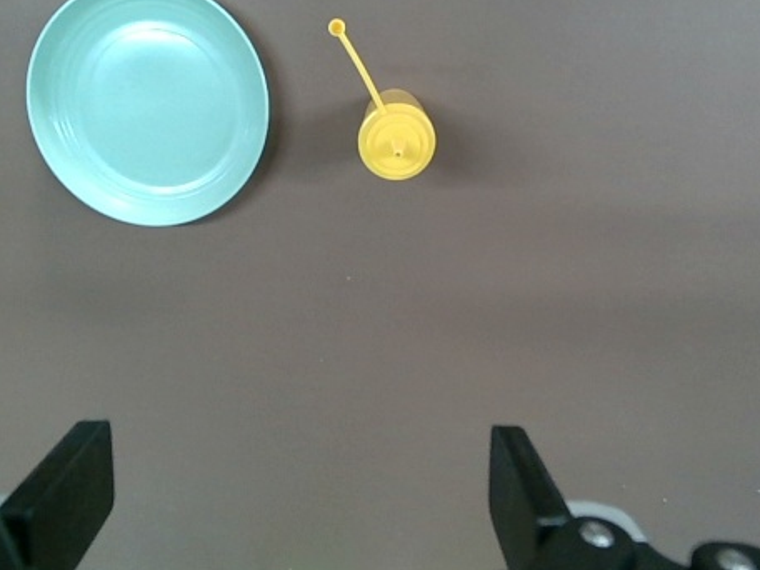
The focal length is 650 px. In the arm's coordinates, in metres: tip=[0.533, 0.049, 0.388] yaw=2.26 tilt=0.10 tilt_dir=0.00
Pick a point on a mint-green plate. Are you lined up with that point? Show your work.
Mint-green plate: at (147, 85)
Where the gripper would land: (361, 184)
Offset right in the picture ~ -0.177 m
Offset up in the picture ~ 0.085 m
Picture right, in the arm's axes = (cos(yaw), sin(yaw)) = (cos(2.26), sin(2.26)) = (-0.636, 0.772)
Picture up, in the arm's axes = (-sin(yaw), cos(yaw)) = (-0.772, -0.636)
Move = offset right * picture right + offset up * picture up = -0.177 * (-0.636, 0.772) + 0.085 * (-0.772, -0.636) = (0.047, -0.191) m
New position = tip + move = (0.533, 0.049) + (0.047, -0.191) = (0.580, -0.142) m
Distance to move = sqrt(0.047**2 + (-0.191)**2) = 0.197 m
Lined up (within 0.02 m)? 0.197 >= 0.02, so no
